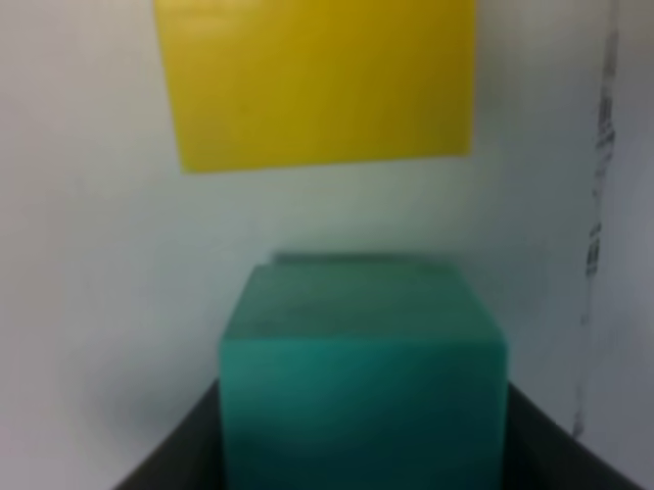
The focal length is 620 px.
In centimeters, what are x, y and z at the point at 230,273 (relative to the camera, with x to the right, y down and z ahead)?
(-2.1, 0.6, 13.3)

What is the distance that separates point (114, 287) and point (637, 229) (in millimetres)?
111

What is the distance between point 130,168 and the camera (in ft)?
0.407

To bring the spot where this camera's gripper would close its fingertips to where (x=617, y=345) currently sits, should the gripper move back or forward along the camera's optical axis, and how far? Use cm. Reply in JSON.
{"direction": "forward", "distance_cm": 2.2}

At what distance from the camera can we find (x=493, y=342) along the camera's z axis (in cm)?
9.0

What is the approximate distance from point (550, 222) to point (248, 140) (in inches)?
2.86

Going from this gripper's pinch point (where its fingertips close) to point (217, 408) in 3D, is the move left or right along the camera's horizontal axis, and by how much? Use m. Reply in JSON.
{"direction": "left", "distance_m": 0.021}

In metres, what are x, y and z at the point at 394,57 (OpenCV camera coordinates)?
(0.009, -0.025, 0.084)

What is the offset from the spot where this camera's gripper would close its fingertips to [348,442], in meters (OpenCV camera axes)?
(0.000, -0.001, -0.028)

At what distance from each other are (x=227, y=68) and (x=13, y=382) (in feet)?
0.325

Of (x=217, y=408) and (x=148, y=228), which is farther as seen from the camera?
(x=148, y=228)

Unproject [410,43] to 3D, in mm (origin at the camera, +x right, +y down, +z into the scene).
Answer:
(11, -27, 83)

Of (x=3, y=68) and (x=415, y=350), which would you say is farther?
(x=3, y=68)

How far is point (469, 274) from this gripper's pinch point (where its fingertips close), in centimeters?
4.0

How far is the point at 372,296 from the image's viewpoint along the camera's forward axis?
10.7cm

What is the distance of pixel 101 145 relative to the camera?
12.2 cm

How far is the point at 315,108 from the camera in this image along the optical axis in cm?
8.5

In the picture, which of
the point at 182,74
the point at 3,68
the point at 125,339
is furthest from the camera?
the point at 125,339

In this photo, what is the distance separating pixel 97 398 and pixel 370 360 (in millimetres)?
82

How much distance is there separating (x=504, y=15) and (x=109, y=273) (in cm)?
9.4

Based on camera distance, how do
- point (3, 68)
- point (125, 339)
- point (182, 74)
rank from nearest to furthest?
1. point (182, 74)
2. point (3, 68)
3. point (125, 339)

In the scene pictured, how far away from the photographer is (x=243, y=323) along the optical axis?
9.6 cm

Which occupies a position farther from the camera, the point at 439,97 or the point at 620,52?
the point at 620,52

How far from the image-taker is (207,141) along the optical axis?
0.086 m

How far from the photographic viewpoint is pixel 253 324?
0.312 ft

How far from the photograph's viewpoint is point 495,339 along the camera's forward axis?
0.091 meters
